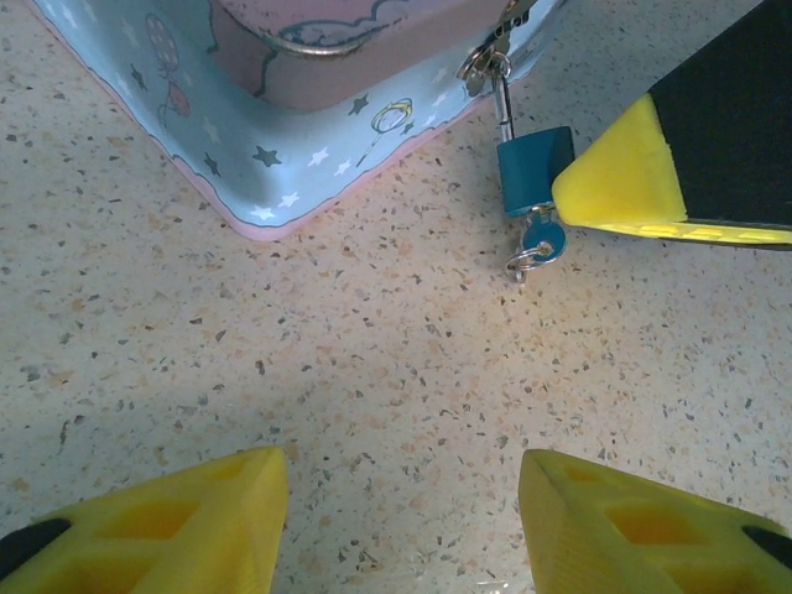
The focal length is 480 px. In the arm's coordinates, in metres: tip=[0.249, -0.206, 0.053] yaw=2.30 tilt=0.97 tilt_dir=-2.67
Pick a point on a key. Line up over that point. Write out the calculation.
Key: at (541, 239)
Spot straight below the gripper: (346, 488)
Error right in the picture ≈ 0.055 m
Error up in the picture ≈ 0.077 m
Picture right, in the arm's axes = (cos(yaw), sin(yaw)) = (cos(2.30), sin(2.30)) = (-0.666, 0.746)
Picture up, in the arm's axes = (-sin(yaw), cos(yaw)) = (-0.746, -0.666)
Move = error right * picture right + error up * picture up = 0.055 * (-0.666, 0.746) + 0.077 * (-0.746, -0.666) = (-0.094, -0.010) m
Target = tip + move = (0.249, -0.206) + (-0.094, -0.010) = (0.155, -0.216) m
Distance to move = sqrt((-0.094)^2 + (-0.010)^2) = 0.095 m
Lined up before moving (within 0.02 m)? 0.095 >= 0.02, so no
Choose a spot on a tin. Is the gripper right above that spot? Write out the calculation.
Tin: at (187, 111)
Spot straight below the gripper: (346, 488)
Error right in the picture ≈ -0.054 m
Error up in the picture ≈ 0.082 m
Picture right, in the arm's axes = (cos(yaw), sin(yaw)) = (cos(2.30), sin(2.30)) = (-0.666, 0.746)
Picture up, in the arm's axes = (-sin(yaw), cos(yaw)) = (-0.746, -0.666)
Move = error right * picture right + error up * picture up = -0.054 * (-0.666, 0.746) + 0.082 * (-0.746, -0.666) = (-0.025, -0.095) m
Target = tip + move = (0.249, -0.206) + (-0.025, -0.095) = (0.224, -0.301) m
Distance to move = sqrt((-0.025)^2 + (-0.095)^2) = 0.098 m
Lined up (within 0.02 m)? 0.098 >= 0.02, so no
